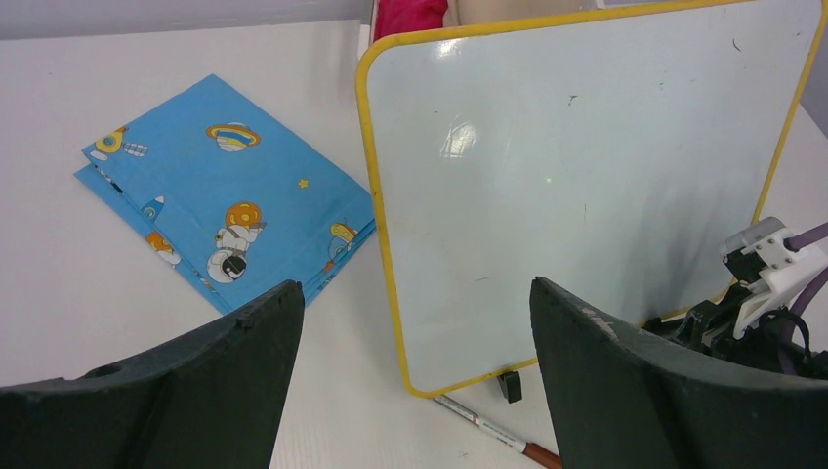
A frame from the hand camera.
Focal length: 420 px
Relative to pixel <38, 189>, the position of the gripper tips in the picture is lower.
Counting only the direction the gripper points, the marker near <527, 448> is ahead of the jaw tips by 0.8 centimeters.
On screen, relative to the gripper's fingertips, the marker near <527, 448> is lower.
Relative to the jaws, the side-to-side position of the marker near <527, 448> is 9.6 centimeters to the right.
